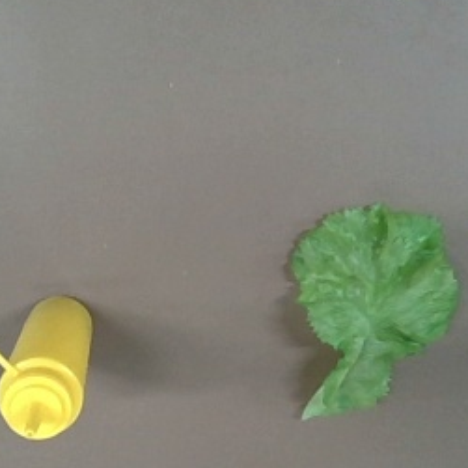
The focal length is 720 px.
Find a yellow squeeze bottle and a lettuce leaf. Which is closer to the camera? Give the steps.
Yellow squeeze bottle: at (45, 370), depth ≈ 39.4 cm
Lettuce leaf: at (375, 302), depth ≈ 51.6 cm
Compare the depths: 39.4 < 51.6
Answer: yellow squeeze bottle
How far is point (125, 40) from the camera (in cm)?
48.1
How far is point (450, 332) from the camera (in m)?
0.538
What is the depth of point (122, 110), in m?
0.493
